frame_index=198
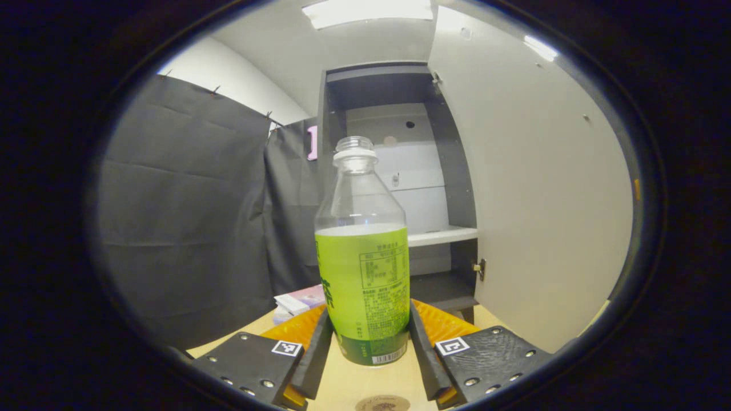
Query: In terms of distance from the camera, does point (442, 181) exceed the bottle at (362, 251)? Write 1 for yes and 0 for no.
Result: 1
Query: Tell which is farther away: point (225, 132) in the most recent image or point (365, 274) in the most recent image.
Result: Point (225, 132) in the most recent image.
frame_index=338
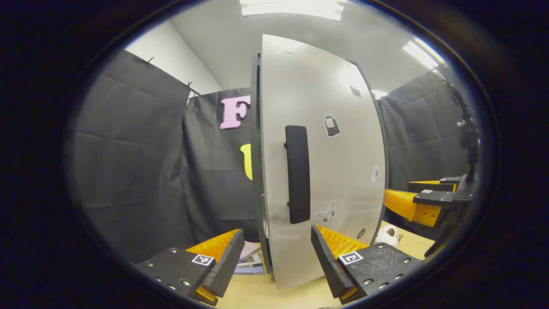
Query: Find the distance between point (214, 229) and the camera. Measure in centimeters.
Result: 44.6 cm.
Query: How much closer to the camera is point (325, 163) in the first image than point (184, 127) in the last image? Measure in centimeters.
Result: 31.4 cm.
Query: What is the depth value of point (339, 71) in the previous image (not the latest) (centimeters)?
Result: 22.6 cm.
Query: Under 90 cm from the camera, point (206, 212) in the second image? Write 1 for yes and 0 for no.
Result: 1
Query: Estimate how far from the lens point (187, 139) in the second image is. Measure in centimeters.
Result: 50.7 cm.
